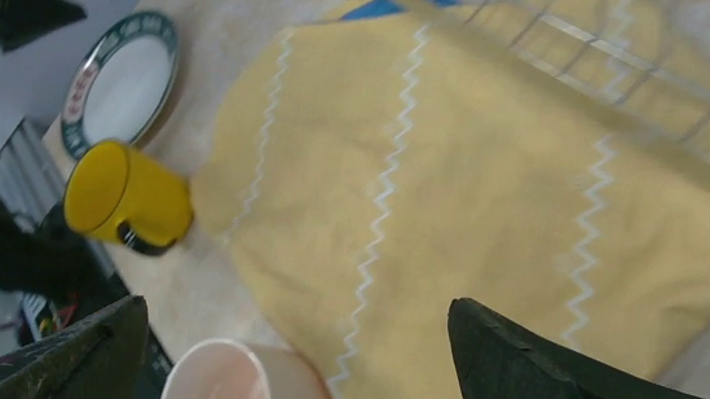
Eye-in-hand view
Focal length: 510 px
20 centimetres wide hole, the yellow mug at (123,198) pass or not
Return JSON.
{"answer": true}
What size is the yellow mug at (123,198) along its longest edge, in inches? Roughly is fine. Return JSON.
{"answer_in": 5}
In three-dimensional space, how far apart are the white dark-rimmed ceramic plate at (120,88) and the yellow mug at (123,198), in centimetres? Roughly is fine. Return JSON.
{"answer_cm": 27}
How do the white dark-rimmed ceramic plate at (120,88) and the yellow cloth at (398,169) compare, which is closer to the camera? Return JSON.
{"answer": "yellow cloth"}
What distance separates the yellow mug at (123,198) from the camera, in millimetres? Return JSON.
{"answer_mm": 415}
